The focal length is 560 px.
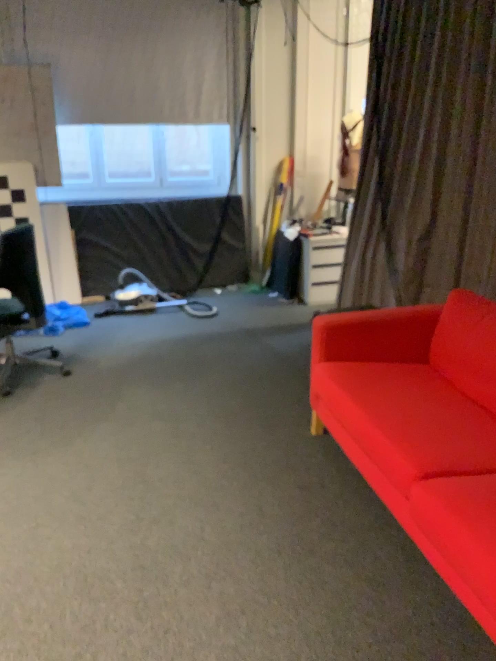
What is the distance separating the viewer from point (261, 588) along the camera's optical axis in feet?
6.27

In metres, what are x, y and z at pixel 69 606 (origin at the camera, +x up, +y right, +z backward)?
(-0.94, -0.59, -1.85)

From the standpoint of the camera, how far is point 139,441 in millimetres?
2820

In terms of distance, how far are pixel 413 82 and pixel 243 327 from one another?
2.09m

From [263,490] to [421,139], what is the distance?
2287 millimetres

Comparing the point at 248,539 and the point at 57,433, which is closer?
the point at 248,539

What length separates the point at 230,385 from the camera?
3449 mm

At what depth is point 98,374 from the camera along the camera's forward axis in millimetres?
3602

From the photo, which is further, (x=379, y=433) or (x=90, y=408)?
(x=90, y=408)

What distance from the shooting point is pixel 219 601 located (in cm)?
186

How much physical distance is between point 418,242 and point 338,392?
147cm

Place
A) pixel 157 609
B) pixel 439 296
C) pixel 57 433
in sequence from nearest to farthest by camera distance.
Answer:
pixel 157 609 → pixel 57 433 → pixel 439 296

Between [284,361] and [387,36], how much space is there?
2244 mm

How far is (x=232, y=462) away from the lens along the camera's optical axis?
264cm

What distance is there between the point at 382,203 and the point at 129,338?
2.07 metres

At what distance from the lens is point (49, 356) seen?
12.7ft

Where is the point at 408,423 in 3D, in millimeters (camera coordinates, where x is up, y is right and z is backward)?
(-385, 620, -2145)

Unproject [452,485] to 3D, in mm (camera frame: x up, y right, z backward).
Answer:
(-525, 664, -1806)

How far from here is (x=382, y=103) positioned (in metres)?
3.71

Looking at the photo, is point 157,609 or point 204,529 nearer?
point 157,609

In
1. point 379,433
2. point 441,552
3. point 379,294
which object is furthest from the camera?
point 379,294

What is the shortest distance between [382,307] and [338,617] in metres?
2.29

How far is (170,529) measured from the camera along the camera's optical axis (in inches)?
86.6
